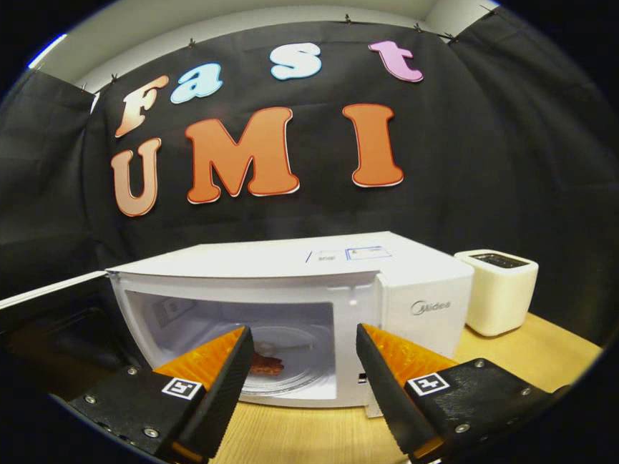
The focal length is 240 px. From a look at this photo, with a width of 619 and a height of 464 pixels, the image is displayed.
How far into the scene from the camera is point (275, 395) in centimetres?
22.8

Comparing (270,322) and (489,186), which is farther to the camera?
(489,186)

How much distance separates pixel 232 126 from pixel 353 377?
0.74m

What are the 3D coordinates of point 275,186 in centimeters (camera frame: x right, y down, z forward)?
(-9.3, -14.3, 62.0)

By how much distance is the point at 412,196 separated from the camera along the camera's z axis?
1.999ft

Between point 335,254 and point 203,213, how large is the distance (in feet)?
1.70

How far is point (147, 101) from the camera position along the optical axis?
1.940 ft

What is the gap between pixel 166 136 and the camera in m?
0.60

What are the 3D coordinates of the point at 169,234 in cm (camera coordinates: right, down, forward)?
(-46.0, 1.1, 64.6)

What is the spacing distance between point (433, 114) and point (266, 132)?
1.816 feet

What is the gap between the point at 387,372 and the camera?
0.286 ft

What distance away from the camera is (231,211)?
0.63 m

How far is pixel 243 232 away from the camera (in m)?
0.64

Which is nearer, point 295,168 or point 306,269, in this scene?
point 306,269

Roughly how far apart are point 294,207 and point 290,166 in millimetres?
134

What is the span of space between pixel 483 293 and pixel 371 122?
1.928 ft

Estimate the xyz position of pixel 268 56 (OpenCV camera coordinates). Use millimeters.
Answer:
(-138, -718, 573)

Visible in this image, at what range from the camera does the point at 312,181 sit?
615 millimetres

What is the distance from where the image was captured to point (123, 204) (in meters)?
0.63

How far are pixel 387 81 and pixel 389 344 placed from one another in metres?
0.83

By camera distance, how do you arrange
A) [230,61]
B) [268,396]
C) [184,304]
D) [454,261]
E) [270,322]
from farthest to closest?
[230,61]
[270,322]
[184,304]
[268,396]
[454,261]

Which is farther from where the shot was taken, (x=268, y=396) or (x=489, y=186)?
(x=489, y=186)

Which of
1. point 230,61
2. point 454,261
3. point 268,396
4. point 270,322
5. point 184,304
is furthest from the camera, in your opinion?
point 230,61
